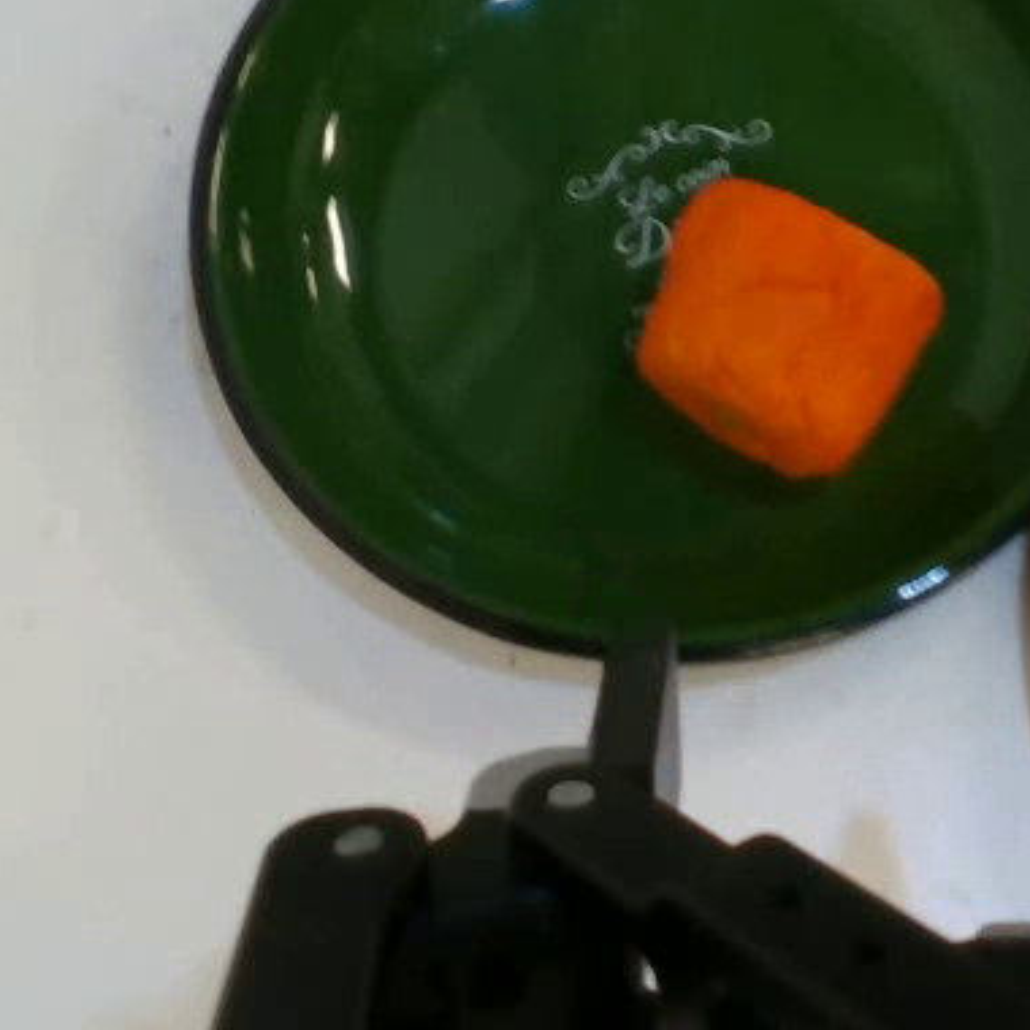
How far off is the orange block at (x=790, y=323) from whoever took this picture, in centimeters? approximately 34.3 cm
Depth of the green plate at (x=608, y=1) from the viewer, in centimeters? approximately 42.4 cm
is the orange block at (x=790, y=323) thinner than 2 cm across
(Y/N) N
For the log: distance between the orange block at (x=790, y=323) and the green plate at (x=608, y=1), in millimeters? approximately 127 mm
